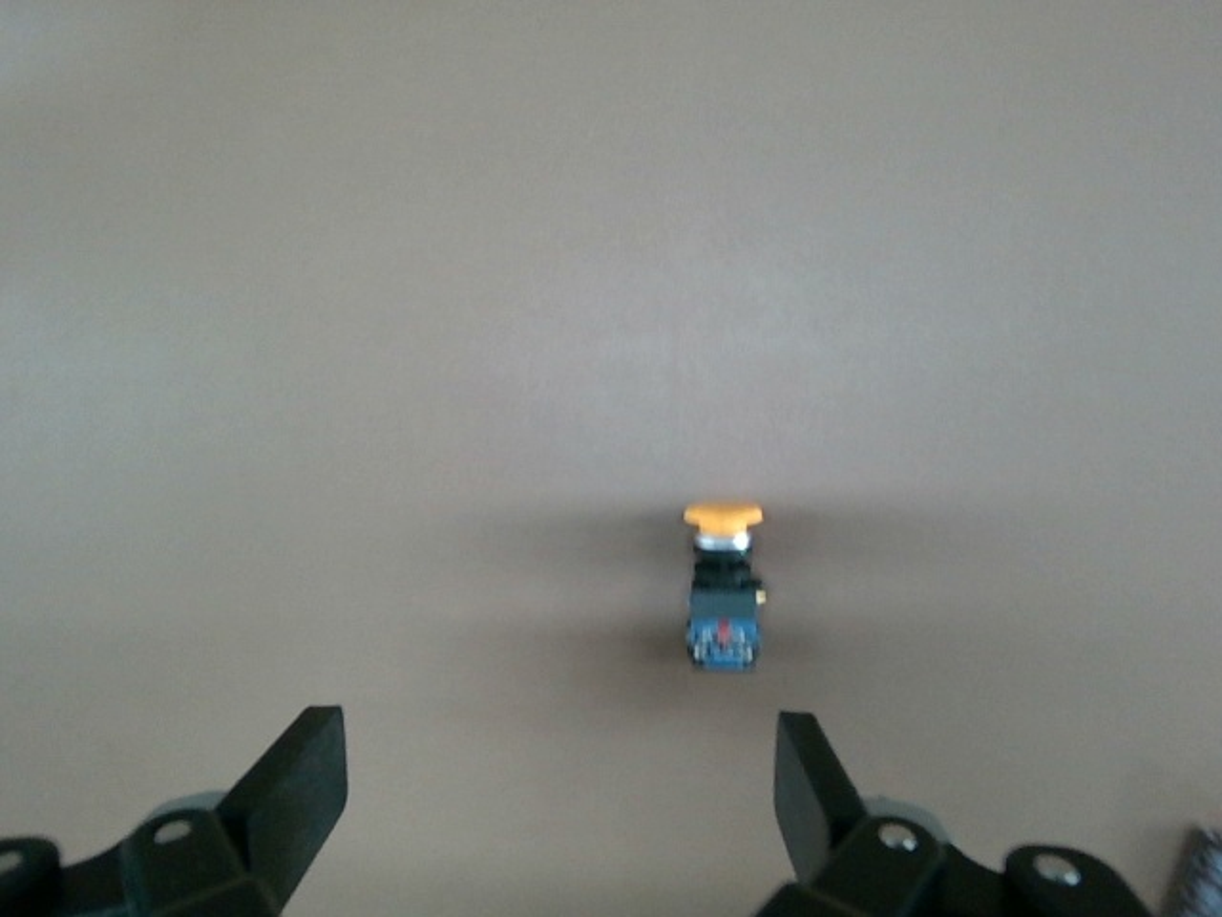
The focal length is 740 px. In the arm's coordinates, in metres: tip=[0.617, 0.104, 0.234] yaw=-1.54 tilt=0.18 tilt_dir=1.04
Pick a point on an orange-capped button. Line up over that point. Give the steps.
Orange-capped button: at (724, 581)
Where the gripper would land: (656, 564)
Gap right in the image ≈ 0.035 m
Gap up in the image ≈ -0.004 m
Image right, in the arm's axes = (cos(yaw), sin(yaw)) = (cos(-1.54), sin(-1.54)) = (0.031, -1.000)
Image up, in the arm's axes = (-sin(yaw), cos(yaw)) = (1.000, 0.031)
Move = gap right × image right + gap up × image up = 0.035 × (0.031, -1.000) + (-0.004) × (1.000, 0.031) = (-0.003, -0.035) m
Target = tip + move = (0.617, 0.104) + (-0.003, -0.035) = (0.614, 0.069) m
Length of the move = √((-0.003)² + (-0.035)²) = 0.035 m
Lined up before moving (within 0.02 m)? 0.035 ≥ 0.02, so no
